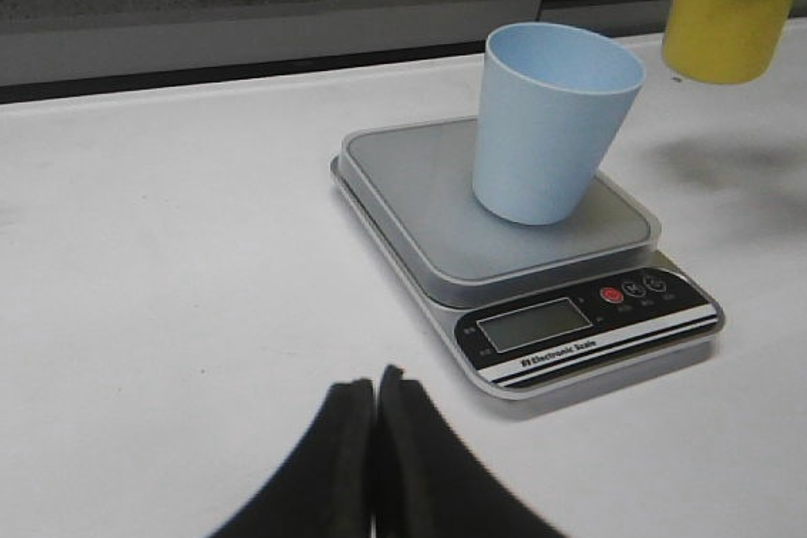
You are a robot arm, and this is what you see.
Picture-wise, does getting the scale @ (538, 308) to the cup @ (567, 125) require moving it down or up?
up
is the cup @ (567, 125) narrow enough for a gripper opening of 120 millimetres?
Yes.
